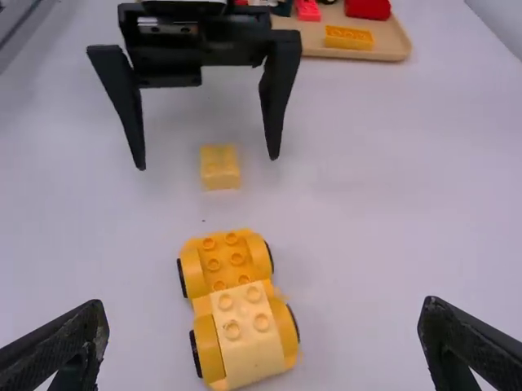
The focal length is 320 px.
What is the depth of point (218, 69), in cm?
37.9
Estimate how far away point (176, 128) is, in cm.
31.4
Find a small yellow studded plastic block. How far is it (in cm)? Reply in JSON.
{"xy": [220, 166], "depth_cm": 26.3}
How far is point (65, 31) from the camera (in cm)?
40.1
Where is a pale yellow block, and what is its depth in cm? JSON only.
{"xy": [249, 338], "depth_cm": 16.7}
